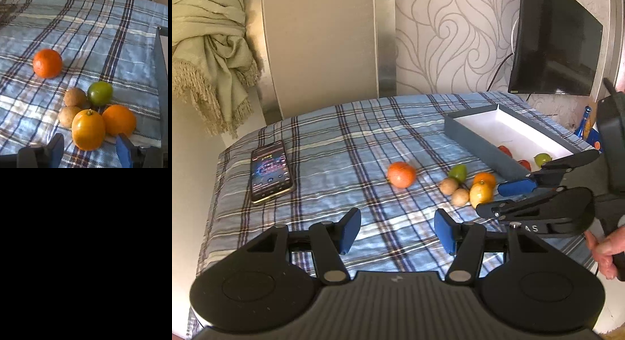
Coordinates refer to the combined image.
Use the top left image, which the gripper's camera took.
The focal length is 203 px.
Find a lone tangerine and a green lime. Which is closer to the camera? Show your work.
Lone tangerine: pixel (47, 63), depth ≈ 23.7 cm
Green lime: pixel (99, 93), depth ≈ 21.0 cm
Depths: 21.0 < 23.7
Answer: green lime
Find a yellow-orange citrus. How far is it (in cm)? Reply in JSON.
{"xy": [88, 129], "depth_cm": 16.7}
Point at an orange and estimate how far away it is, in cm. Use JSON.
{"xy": [119, 120], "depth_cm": 18.0}
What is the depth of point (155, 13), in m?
0.380
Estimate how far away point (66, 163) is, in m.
0.171
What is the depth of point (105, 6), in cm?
39.3
